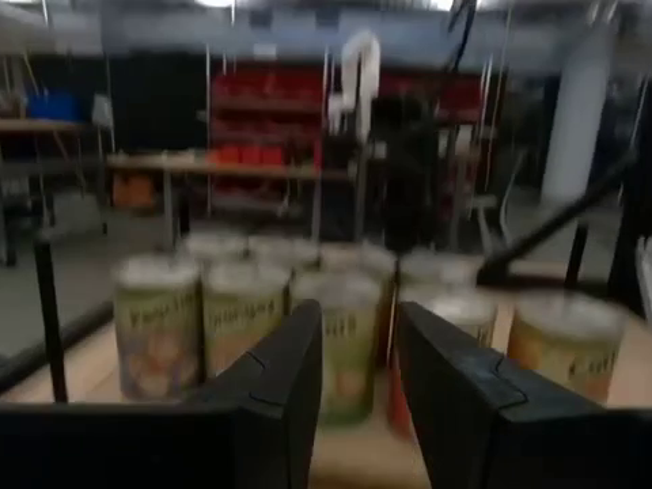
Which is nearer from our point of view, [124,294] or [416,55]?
[124,294]

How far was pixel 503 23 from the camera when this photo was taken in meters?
4.36

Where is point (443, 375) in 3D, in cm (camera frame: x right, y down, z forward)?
(2.0, 2.3, 7.6)

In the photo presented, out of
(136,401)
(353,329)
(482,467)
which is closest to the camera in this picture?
(482,467)

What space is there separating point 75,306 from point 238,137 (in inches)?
88.61

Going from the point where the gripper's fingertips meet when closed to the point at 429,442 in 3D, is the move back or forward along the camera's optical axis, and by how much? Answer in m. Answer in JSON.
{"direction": "back", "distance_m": 0.025}

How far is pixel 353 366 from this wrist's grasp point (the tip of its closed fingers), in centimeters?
20.9

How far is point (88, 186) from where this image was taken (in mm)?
4675

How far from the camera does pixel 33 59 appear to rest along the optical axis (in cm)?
431.3

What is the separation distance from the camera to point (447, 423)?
0.07 meters

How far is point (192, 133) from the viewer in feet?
14.45

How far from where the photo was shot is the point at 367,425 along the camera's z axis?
326 millimetres

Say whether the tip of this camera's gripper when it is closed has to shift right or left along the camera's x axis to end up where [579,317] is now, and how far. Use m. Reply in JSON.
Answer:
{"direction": "right", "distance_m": 0.160}

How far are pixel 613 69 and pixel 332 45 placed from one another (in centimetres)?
280.2

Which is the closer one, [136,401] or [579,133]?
[136,401]

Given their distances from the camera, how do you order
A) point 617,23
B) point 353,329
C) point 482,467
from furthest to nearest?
point 617,23, point 353,329, point 482,467

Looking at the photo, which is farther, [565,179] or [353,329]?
[565,179]

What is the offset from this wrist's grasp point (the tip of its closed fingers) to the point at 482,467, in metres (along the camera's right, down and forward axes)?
(0.012, 0.012, -0.046)

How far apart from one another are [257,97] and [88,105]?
1540 mm

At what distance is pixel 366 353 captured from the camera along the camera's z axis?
312 millimetres

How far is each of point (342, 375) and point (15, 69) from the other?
17.546 feet

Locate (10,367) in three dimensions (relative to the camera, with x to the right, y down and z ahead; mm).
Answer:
(-305, 119, 419)

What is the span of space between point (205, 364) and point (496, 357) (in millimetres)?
310

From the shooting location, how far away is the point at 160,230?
4.58 metres

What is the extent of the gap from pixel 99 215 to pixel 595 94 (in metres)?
5.27

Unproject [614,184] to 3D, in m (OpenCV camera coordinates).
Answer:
(0.462, -0.097, 0.697)

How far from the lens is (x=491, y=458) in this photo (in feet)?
0.20
